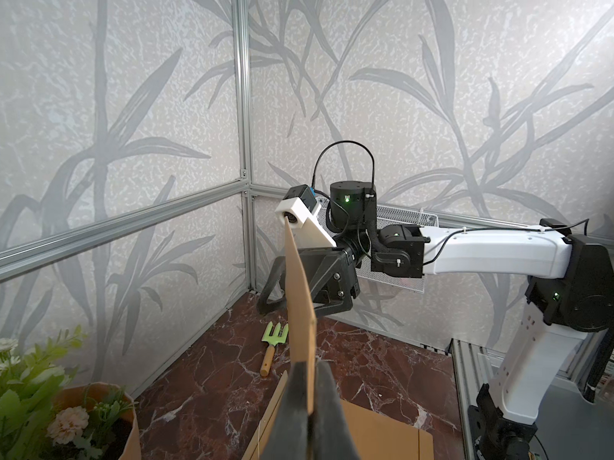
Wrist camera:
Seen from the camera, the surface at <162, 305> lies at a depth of 69 centimeters.
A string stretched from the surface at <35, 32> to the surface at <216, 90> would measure 38 centimeters.
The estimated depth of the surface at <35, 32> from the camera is 39 centimeters.
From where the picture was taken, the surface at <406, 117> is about 67 centimeters away.
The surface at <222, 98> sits 76 centimeters from the camera.
